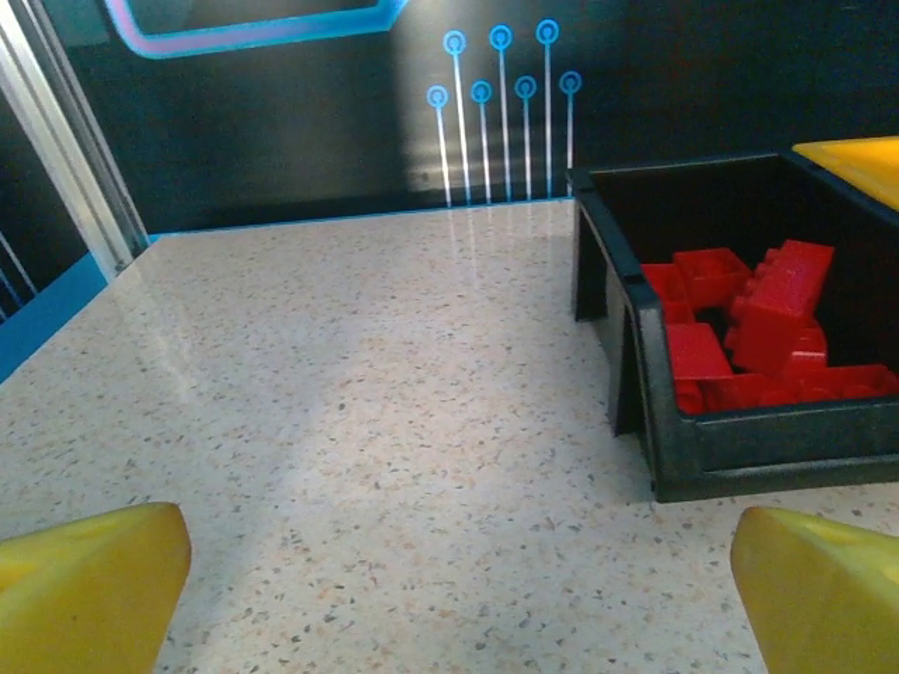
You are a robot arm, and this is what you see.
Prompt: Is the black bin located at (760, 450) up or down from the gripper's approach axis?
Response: down

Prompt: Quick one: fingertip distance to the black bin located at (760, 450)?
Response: 13.6 centimeters

